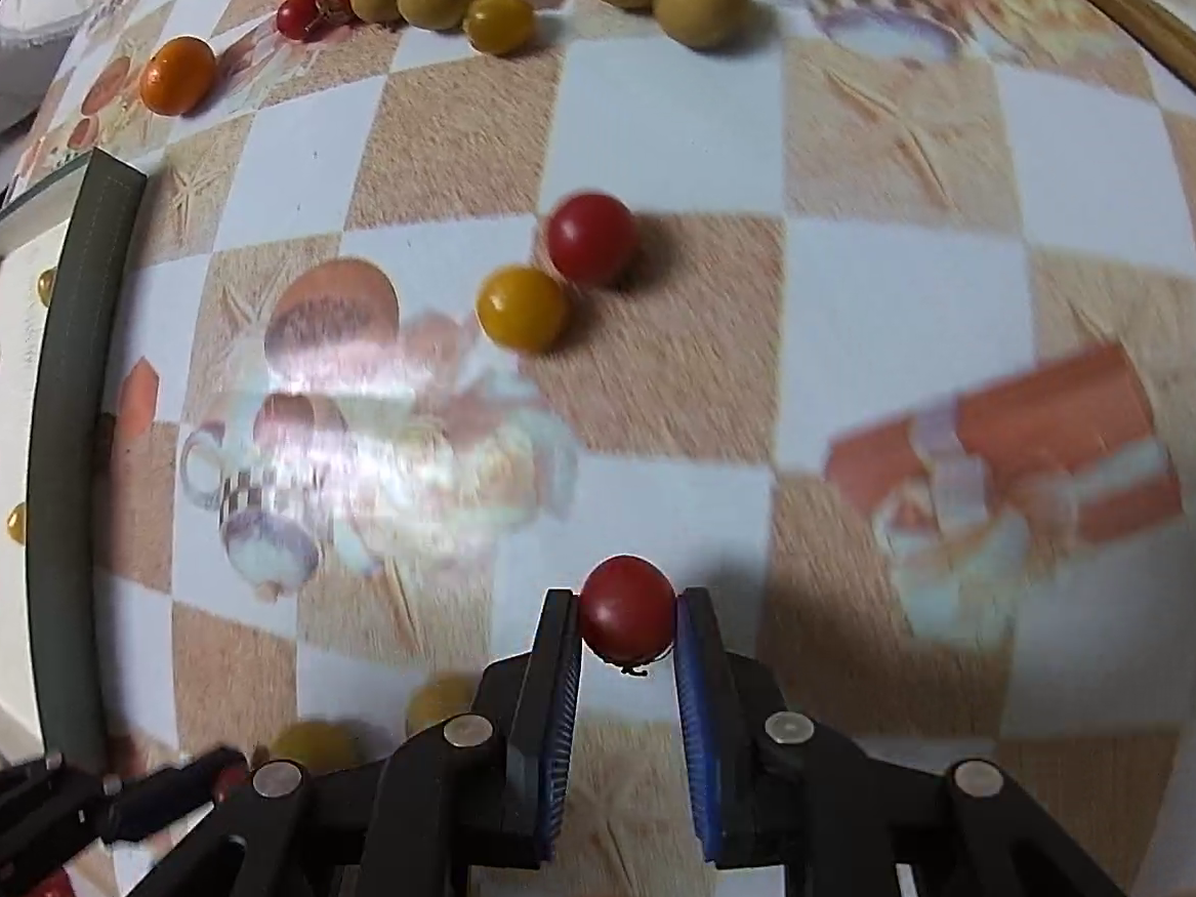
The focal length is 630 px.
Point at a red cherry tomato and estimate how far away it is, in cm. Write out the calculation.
Position in the image: (589, 231)
Endpoints: (546, 239), (637, 239)
Size in the image = 637 − 546 = 91 px
Actual size ≈ 2.1 cm
Distance = focal length × actual size ÷ size in the image = 630 × 2.1 ÷ 91 = 14.5 cm
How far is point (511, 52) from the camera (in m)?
0.171
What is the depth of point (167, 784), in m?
0.135
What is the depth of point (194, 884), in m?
0.047
